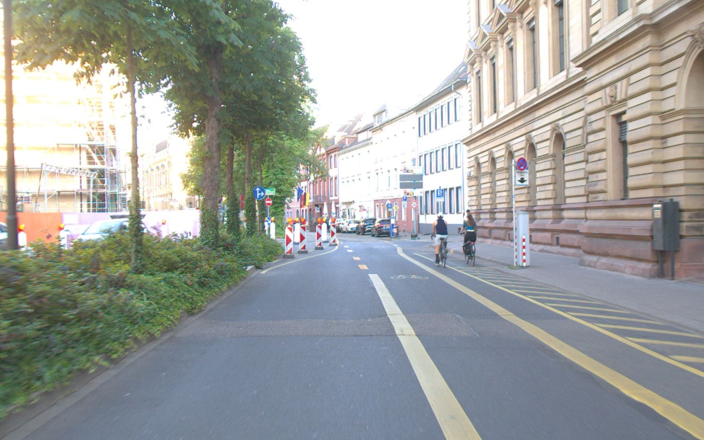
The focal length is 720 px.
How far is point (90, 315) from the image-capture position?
7.94 m

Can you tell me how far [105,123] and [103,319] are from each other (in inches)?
2408

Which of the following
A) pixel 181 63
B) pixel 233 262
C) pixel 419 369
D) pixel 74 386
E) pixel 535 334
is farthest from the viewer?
pixel 233 262

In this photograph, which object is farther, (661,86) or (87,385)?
(661,86)

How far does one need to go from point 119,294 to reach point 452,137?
4977 cm

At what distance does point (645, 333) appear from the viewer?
378 inches

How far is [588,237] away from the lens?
20415 millimetres

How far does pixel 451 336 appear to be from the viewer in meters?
9.28

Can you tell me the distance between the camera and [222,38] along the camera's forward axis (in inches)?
469

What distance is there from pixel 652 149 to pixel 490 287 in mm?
4949

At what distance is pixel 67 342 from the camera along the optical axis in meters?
6.94

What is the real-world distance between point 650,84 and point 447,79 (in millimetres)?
48508

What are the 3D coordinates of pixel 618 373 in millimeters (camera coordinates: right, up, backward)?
(2650, -1453, -7065)

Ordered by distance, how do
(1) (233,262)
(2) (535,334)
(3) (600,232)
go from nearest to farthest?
1. (2) (535,334)
2. (1) (233,262)
3. (3) (600,232)

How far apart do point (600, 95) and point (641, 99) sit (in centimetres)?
265

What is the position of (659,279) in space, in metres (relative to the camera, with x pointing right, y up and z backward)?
(6.67, -1.24, -15.40)

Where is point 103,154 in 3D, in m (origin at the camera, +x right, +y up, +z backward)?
(-24.82, 6.25, -72.90)

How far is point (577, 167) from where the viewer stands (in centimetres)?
2415

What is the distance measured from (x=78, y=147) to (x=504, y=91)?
45.4 m

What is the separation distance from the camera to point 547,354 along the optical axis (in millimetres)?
8141

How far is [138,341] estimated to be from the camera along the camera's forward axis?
842 centimetres

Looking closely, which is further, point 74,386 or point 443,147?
point 443,147
